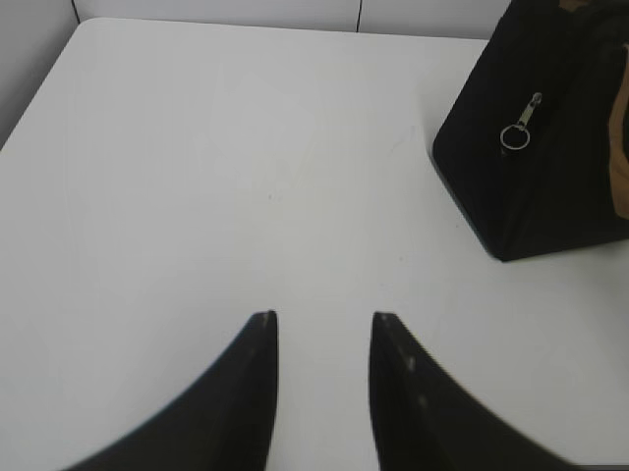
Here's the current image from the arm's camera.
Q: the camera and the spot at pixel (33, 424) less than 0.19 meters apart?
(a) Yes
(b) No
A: (b)
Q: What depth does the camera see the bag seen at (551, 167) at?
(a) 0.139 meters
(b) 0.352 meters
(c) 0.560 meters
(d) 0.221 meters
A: (b)
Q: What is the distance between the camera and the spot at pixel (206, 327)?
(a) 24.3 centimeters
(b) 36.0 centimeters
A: (b)
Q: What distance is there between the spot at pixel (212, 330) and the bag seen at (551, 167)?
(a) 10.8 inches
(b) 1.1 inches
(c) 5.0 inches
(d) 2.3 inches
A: (a)
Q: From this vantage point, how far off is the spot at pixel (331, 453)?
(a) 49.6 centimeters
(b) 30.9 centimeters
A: (b)
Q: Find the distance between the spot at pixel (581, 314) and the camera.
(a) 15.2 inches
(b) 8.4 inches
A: (a)
